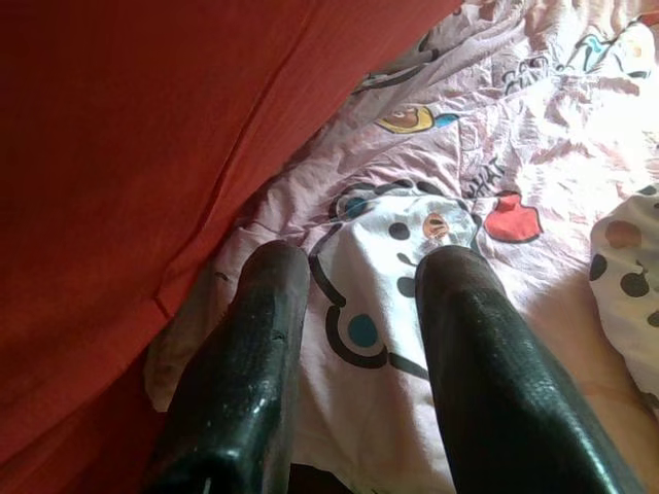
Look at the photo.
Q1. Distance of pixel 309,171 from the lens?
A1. Around 16.6 inches.

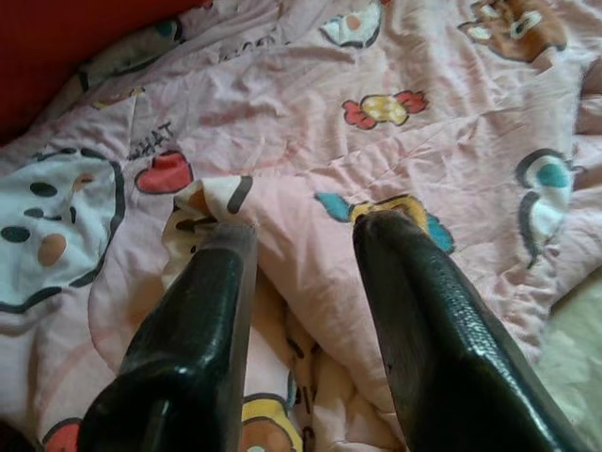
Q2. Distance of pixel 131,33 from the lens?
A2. Around 22.4 inches.

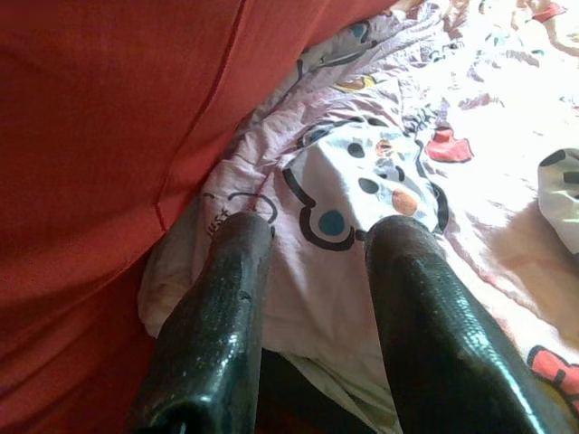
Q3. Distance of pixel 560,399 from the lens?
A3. Around 9.0 inches.

